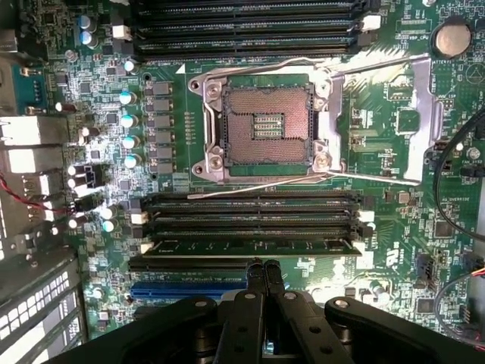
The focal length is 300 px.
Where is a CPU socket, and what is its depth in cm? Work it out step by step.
Pixel: (266, 126)
Edge pixels: (220, 126), (312, 127)
Size in pixels = sqrt((312 - 220)^2 + (127 - 126)^2) = 92 px
True size ≈ 5.9 cm
Distance from the camera = focal length * true size / size in pixels = 300 * 5.9 / 92 = 19.2 cm
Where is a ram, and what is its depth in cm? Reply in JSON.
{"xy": [250, 244], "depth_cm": 19.8}
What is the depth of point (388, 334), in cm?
8.3
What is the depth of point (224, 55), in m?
0.188
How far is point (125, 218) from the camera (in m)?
0.213
